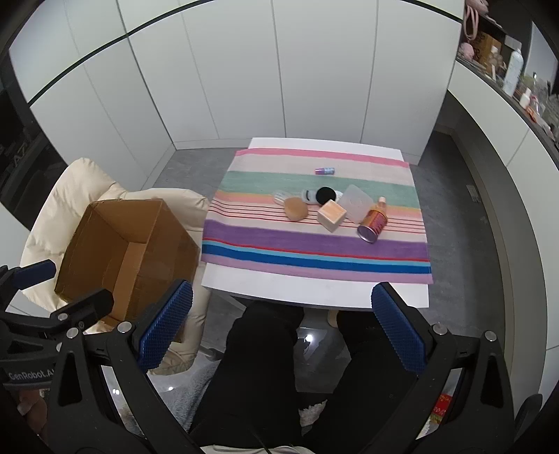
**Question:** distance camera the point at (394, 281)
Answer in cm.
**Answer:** I'd estimate 43.5 centimeters.

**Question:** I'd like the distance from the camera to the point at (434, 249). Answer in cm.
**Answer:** I'd say 91.2 centimeters.

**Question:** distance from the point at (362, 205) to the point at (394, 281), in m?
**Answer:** Around 0.206 meters, point to point.

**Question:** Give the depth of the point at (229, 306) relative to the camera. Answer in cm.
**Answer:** Estimated at 87.9 centimeters.

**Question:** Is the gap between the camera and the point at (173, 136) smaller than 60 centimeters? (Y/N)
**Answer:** N

